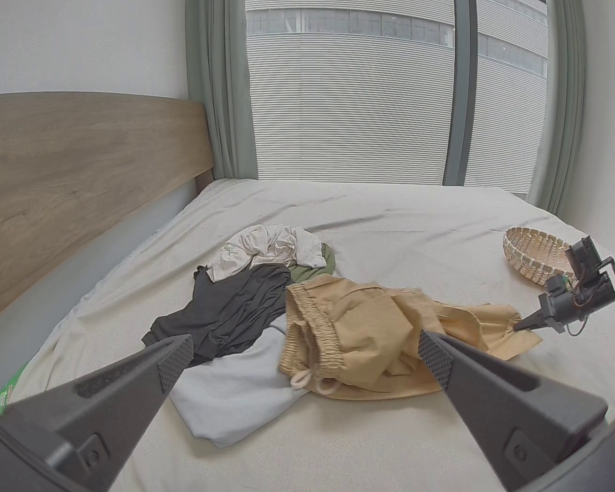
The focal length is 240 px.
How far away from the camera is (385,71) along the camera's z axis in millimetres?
1223

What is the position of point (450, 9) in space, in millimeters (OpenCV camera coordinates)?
(964, -1499, 1001)

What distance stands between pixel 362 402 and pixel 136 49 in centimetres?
125.1

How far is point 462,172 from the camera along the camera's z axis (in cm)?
143.8

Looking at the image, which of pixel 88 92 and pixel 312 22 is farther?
pixel 312 22

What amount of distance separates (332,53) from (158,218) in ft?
4.303

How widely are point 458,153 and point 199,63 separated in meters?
1.707

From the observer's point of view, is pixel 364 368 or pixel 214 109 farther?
pixel 214 109

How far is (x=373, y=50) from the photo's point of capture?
1162 mm

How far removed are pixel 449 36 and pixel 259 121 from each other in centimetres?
139.4

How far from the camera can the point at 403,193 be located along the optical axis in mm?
1244

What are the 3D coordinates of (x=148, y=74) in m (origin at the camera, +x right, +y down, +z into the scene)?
(-0.659, -0.686, 0.731)

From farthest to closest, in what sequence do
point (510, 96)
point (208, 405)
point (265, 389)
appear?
point (510, 96) → point (265, 389) → point (208, 405)

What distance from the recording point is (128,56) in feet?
1.916

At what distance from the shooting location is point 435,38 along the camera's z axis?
3.648 ft

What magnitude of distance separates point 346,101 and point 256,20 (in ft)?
2.457

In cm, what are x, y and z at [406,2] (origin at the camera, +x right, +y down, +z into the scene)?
(63.9, -147.8, 99.5)

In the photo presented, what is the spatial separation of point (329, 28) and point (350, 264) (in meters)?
1.384

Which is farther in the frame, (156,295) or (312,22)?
(312,22)

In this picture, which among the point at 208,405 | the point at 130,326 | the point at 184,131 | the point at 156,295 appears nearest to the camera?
the point at 208,405

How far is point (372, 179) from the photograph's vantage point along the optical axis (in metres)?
1.540

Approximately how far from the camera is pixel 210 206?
3.270ft

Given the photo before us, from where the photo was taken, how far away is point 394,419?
0.307 meters
